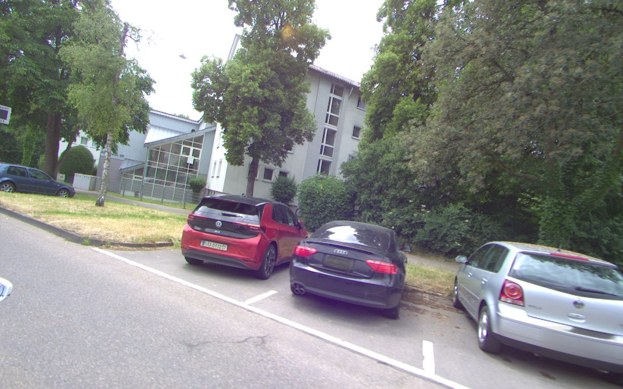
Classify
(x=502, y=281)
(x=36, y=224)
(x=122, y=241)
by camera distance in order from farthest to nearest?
(x=36, y=224) → (x=122, y=241) → (x=502, y=281)

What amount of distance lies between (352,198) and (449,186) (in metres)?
4.71

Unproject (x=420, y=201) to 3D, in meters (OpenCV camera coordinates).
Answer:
(4.83, -0.06, 14.36)

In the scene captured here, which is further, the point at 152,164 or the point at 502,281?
the point at 152,164

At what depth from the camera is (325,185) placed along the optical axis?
17047mm

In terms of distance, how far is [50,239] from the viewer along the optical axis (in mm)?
6768

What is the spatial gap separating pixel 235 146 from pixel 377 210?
8.71 meters

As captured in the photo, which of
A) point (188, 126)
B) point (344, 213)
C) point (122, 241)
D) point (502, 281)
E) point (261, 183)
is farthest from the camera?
point (188, 126)

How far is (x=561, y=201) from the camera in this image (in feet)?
25.3

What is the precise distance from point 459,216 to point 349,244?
10117mm

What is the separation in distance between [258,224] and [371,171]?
433 inches

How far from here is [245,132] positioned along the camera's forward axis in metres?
16.9

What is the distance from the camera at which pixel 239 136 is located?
1737cm

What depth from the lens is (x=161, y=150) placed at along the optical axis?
36750 mm

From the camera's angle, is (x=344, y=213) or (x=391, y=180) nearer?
(x=391, y=180)

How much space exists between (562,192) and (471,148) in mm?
2680

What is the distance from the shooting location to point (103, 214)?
10743mm

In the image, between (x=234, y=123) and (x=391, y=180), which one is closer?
(x=391, y=180)

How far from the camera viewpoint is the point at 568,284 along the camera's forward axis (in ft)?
15.6

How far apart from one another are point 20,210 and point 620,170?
14.5m

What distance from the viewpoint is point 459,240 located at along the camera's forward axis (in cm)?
1301

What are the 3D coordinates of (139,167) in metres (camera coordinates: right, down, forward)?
(-17.94, -3.58, 33.15)

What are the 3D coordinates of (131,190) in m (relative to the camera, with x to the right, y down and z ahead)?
(-18.74, -1.23, 33.04)
